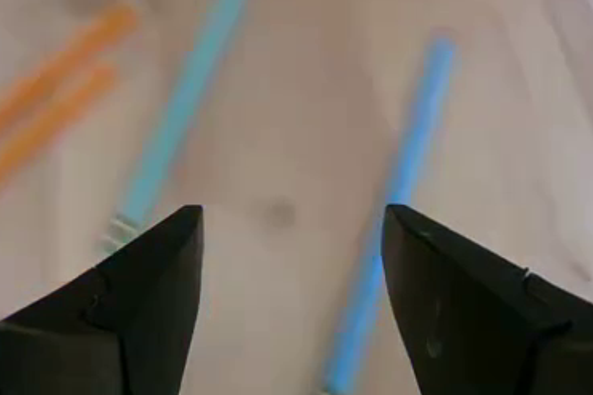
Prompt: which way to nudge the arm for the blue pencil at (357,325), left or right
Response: right

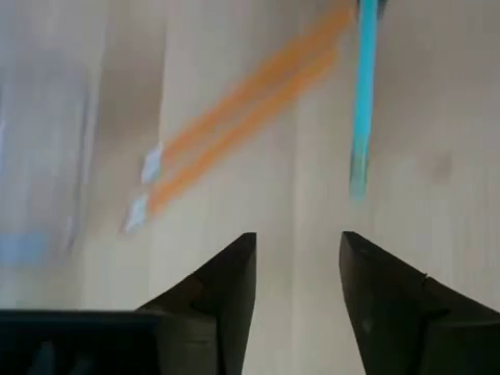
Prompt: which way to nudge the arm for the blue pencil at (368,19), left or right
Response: right

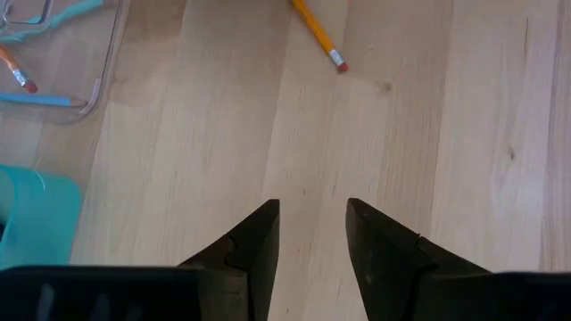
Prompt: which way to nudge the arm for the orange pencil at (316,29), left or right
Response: right

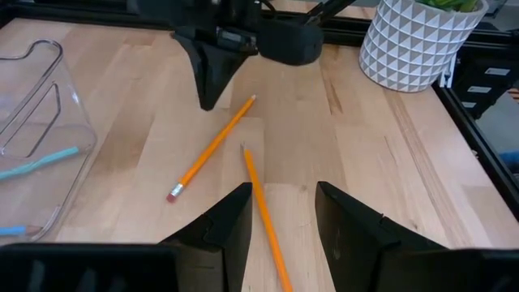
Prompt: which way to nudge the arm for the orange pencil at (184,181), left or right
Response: left

